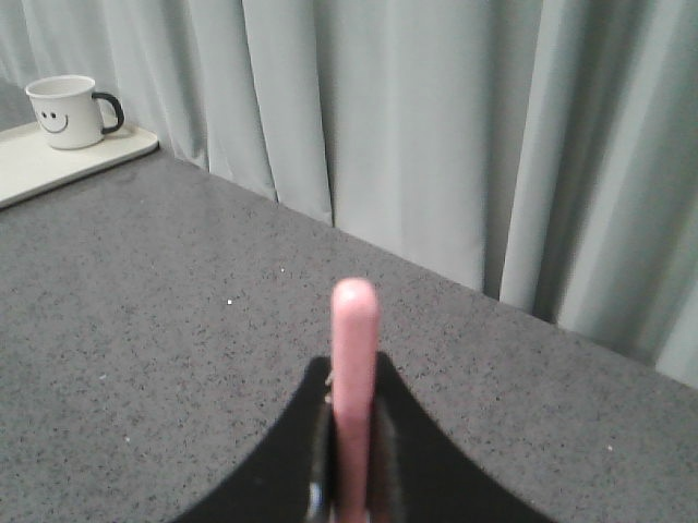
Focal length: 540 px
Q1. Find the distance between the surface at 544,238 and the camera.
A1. 0.497m

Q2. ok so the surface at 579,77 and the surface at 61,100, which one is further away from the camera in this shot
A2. The surface at 61,100

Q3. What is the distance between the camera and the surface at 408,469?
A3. 0.071m

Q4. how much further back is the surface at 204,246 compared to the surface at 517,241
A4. 0.112m

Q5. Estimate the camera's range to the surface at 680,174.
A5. 0.409m

